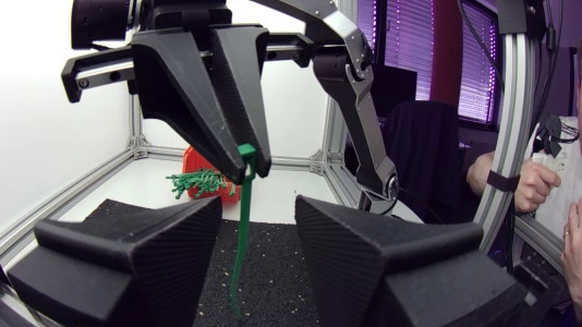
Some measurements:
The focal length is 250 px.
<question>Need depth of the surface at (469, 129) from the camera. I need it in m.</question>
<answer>2.735 meters.</answer>
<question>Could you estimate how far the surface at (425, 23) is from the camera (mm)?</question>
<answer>2336 millimeters.</answer>
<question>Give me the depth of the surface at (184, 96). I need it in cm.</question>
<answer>8.6 centimeters.</answer>
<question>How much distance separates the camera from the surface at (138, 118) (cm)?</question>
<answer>76.6 centimeters.</answer>
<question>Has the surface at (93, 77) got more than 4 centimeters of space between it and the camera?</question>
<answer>Yes.</answer>
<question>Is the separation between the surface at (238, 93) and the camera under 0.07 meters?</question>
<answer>No.</answer>
